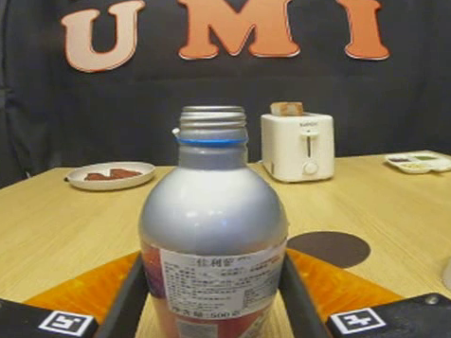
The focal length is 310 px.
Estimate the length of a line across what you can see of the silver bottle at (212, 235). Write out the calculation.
Physical size ≈ 5.9 cm
Opposite edges: (140, 235), (287, 235)
Size in the image = 287 - 140 = 147 px
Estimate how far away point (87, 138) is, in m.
1.061
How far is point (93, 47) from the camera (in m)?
0.984
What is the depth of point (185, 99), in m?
1.008
